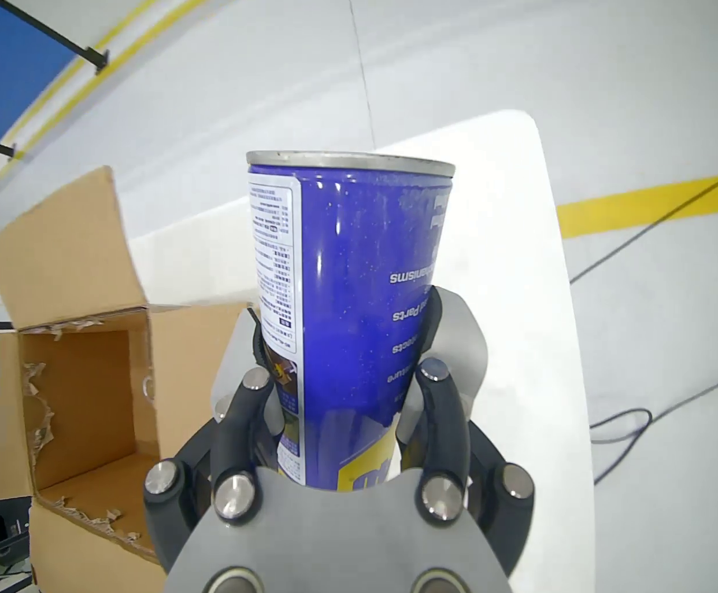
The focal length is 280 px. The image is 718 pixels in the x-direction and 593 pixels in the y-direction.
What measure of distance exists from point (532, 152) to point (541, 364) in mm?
220

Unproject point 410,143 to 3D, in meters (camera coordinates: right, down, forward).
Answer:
(0.062, -0.183, 0.330)

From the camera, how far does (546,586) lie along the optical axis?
0.27 meters

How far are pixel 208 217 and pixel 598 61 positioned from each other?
44.76 inches

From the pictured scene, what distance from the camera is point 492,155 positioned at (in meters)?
0.30

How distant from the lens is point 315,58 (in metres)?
1.10

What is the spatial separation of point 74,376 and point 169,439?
1.166 ft

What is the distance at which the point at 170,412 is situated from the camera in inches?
8.76

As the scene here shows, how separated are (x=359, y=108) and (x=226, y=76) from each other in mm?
790

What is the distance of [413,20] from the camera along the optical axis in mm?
958

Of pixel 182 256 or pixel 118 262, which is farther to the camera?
pixel 182 256

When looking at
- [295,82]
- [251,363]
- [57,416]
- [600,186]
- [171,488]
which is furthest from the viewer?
[295,82]

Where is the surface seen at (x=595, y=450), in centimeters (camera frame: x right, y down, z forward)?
(58.8, 38.6, 68.0)

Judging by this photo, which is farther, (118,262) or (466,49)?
(466,49)

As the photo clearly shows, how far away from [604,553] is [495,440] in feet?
2.58

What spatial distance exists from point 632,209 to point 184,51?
2132 mm

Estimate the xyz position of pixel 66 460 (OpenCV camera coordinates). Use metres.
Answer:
(-0.445, 0.250, 0.390)

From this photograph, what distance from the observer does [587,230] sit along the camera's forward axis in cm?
72.2

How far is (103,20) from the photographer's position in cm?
136.0

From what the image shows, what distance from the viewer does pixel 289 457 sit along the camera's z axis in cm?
10.6

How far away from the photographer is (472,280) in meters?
0.30

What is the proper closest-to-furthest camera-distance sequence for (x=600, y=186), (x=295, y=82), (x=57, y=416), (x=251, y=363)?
(x=251, y=363) → (x=57, y=416) → (x=600, y=186) → (x=295, y=82)

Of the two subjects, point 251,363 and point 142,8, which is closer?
point 251,363
